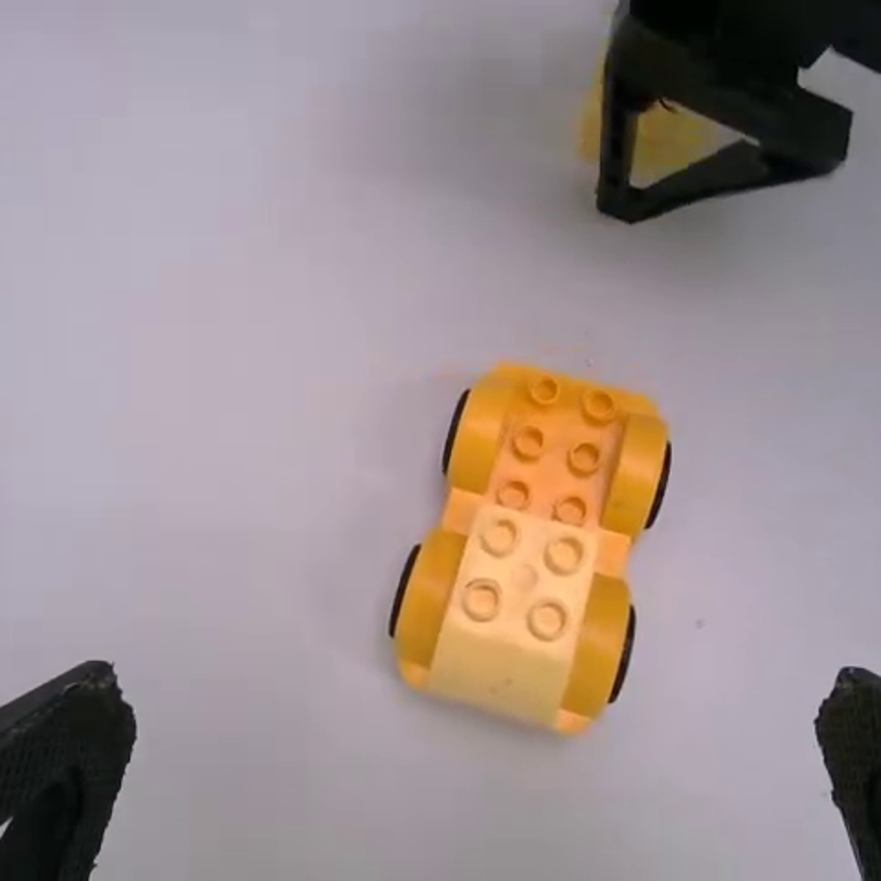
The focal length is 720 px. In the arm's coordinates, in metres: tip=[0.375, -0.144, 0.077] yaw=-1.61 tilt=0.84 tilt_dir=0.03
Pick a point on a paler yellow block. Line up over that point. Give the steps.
Paler yellow block: at (512, 623)
Going straight down, the gripper lands at: (502, 720)
Offset right in the picture ≈ 0.004 m
Offset up in the picture ≈ 0.021 m
Picture right, in the arm's axes = (cos(yaw), sin(yaw)) = (cos(-1.61), sin(-1.61)) = (-0.039, -0.999)
Picture up, in the arm's axes = (-sin(yaw), cos(yaw)) = (0.999, -0.039)
Move = offset right × picture right + offset up × picture up = 0.004 × (-0.039, -0.999) + 0.021 × (0.999, -0.039) = (0.021, -0.005) m
New position = tip + move = (0.375, -0.144) + (0.021, -0.005) = (0.396, -0.149) m
Distance to move = √(0.021² + (-0.005)²) = 0.022 m
Lined up already (within 0.02 m)? 0.022 ≥ 0.02, so no
